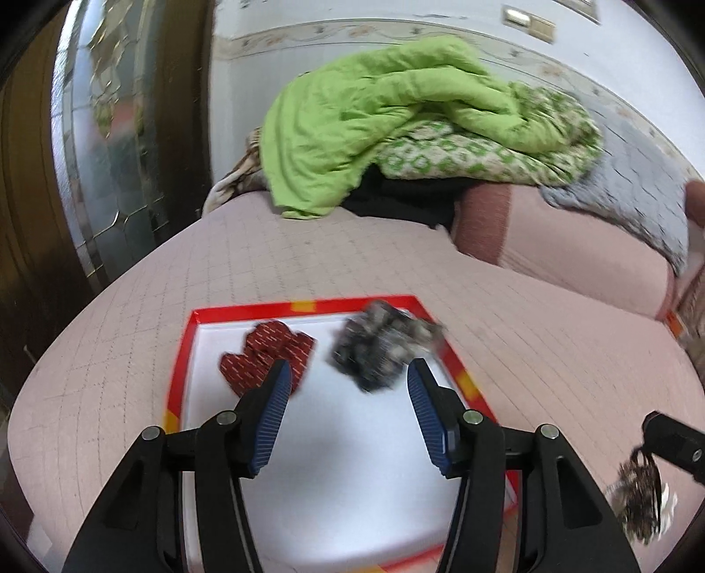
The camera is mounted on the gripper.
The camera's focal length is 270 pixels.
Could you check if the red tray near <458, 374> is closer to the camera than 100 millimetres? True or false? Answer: false
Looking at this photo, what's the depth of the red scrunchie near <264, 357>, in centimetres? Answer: About 21.8 centimetres from the camera.
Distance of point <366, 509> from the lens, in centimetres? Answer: Estimated at 15.0 centimetres.
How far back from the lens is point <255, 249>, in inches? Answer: Looks like 16.8 inches.
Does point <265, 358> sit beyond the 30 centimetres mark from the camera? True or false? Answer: false
